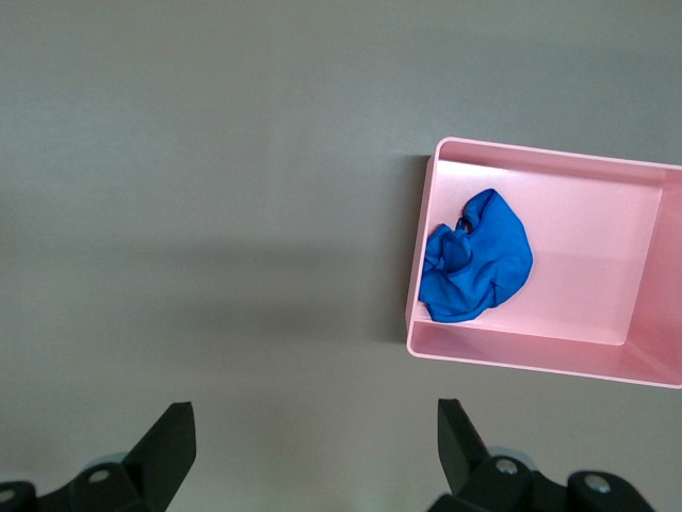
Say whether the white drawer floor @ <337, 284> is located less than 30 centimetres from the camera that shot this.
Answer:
white drawer floor not found
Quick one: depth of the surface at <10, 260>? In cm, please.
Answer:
56.9 centimetres
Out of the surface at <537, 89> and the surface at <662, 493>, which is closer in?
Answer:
the surface at <537, 89>
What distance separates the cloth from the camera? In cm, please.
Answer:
52.0 centimetres
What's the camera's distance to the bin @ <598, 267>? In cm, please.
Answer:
54.3 centimetres
